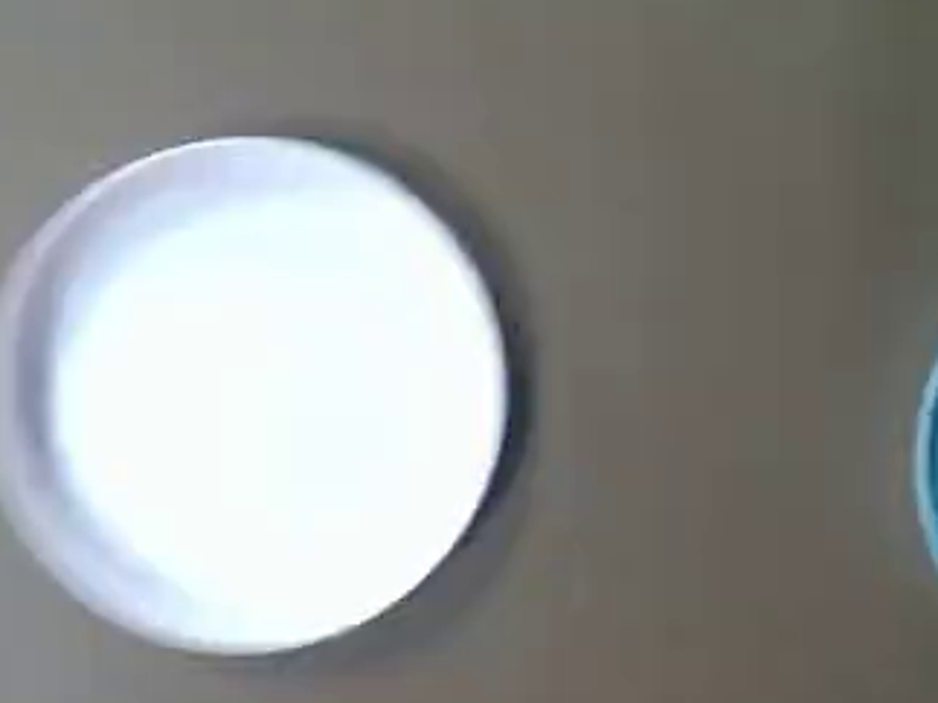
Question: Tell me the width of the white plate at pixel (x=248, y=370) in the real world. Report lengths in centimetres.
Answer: 19.6 cm

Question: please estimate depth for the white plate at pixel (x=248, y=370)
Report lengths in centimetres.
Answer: 42.9 cm

